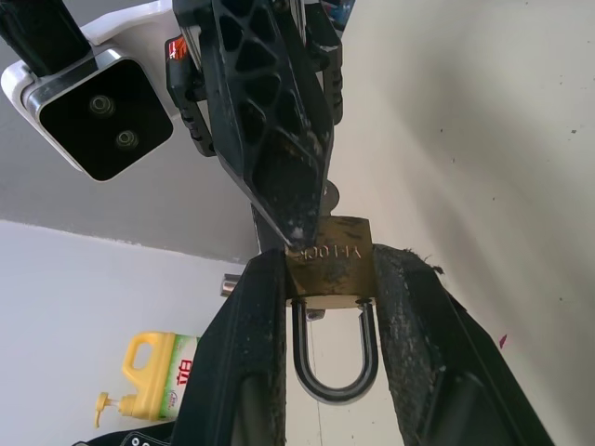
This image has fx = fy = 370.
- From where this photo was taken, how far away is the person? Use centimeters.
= Not visible.
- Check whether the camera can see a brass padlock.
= Yes.
